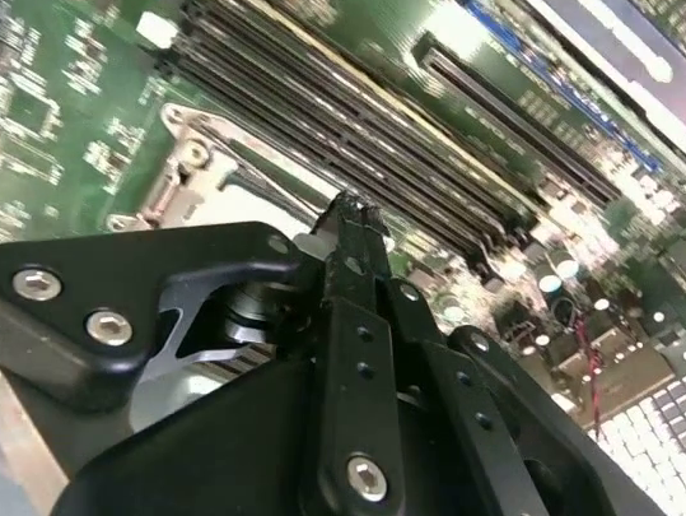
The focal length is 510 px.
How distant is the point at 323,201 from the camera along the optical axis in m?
0.195

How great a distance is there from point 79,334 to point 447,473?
5.7 centimetres

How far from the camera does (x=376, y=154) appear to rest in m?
0.183

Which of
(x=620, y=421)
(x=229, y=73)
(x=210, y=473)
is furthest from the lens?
(x=620, y=421)

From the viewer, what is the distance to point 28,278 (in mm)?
69

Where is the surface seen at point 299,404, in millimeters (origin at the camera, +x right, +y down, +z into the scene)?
(-7, 23, 78)

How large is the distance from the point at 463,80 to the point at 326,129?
0.158 ft

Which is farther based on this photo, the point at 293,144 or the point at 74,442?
the point at 293,144

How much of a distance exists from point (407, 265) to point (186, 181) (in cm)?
9.6

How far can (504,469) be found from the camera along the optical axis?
75 millimetres

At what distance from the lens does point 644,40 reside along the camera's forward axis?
0.099m

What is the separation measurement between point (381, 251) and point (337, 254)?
0.019 m

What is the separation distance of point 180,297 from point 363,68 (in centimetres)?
11.1

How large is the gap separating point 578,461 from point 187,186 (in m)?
0.152

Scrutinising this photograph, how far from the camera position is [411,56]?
0.166 m

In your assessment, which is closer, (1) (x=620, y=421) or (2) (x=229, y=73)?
(2) (x=229, y=73)

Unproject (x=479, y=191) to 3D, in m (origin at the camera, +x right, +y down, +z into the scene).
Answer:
(0.050, -0.025, 0.191)

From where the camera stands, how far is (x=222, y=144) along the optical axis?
0.180m

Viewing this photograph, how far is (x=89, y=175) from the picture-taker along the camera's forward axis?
7.49 inches

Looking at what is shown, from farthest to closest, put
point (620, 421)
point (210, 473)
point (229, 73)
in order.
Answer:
point (620, 421) > point (229, 73) > point (210, 473)

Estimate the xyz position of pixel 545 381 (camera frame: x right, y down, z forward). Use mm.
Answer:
(90, 55, 229)

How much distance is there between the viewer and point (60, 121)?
178mm

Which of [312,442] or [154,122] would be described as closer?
[312,442]
